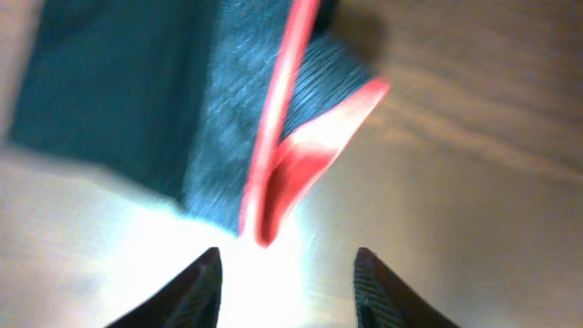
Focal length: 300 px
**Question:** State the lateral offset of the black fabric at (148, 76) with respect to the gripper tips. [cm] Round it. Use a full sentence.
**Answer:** Laterally, the black fabric at (148, 76) lies away from the gripper tips by 10 centimetres to the left.

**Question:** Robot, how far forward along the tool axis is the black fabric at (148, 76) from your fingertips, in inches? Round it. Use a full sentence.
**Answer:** The approach depth from the fingertips to the black fabric at (148, 76) is about 6 inches.

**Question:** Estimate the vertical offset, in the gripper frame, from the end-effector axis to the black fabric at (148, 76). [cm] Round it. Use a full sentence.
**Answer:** The gripper's vertical error to the black fabric at (148, 76), expressed in its own frame, is 4 centimetres up.

